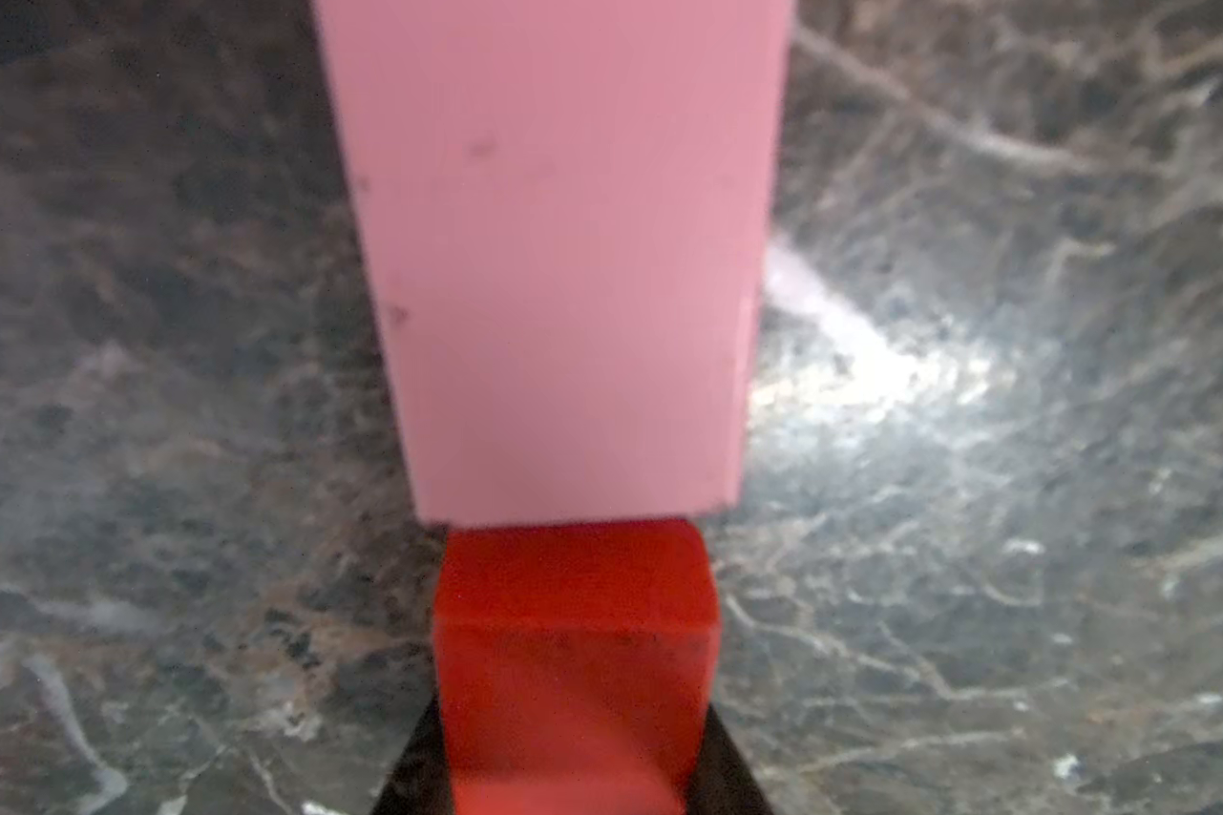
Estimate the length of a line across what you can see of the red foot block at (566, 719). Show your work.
True size ≈ 2.9 cm
Edge pixels: (442, 719), (704, 719)
Size in the image = 704 - 442 = 262 px
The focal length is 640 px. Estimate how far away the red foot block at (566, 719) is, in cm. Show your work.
Distance from the camera = focal length * true size / size in the image = 640 * 2.9 / 262 = 7.1 cm
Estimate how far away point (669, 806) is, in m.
0.077
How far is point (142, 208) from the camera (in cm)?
5.9
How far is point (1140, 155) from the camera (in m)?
0.059
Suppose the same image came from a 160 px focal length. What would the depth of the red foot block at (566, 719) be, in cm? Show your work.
Distance from the camera = focal length * true size / size in the image = 160 * 2.9 / 262 = 1.8 cm
